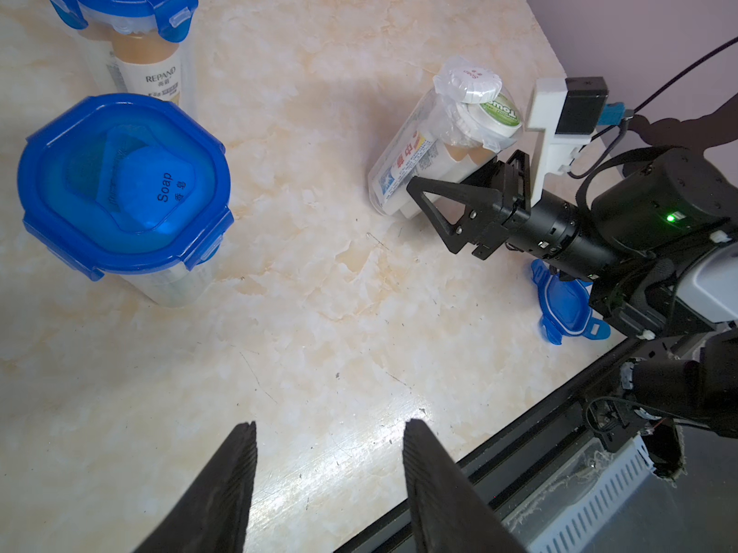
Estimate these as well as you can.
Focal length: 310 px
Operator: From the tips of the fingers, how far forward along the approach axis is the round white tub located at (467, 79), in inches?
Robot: 8.4 in
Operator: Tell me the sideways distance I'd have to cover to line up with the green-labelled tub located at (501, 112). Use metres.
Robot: right by 0.137 m
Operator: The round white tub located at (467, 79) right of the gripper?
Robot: yes
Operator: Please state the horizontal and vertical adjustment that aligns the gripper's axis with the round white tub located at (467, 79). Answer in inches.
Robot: right by 4.3 in; up by 3.9 in
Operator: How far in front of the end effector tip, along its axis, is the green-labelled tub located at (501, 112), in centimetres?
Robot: 20.6 cm
